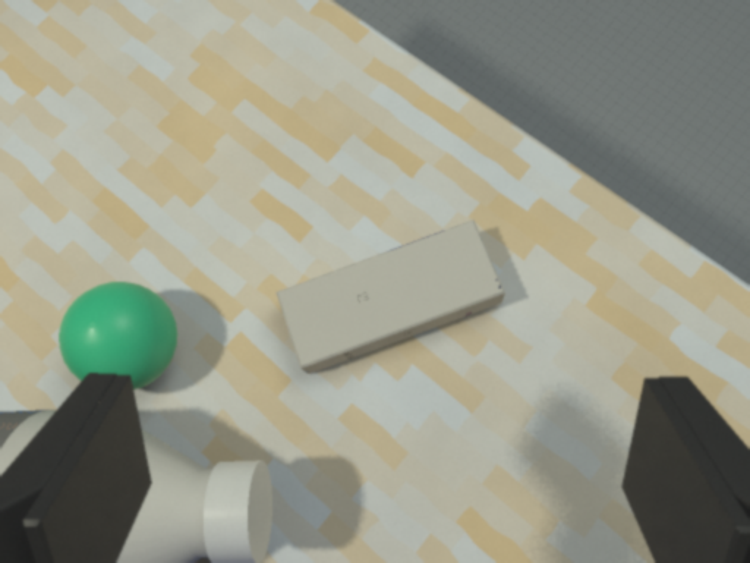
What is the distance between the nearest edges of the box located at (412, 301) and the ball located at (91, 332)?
Approx. 38 mm.
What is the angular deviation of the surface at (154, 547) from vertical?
Approx. 49°.
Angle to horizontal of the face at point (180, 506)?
Approx. 32°.
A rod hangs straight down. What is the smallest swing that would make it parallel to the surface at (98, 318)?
Approx. 82°.
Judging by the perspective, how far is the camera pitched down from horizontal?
Approx. 73°.
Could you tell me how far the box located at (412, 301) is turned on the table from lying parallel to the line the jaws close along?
Approx. 20°.
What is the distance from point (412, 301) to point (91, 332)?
Approx. 109 mm.
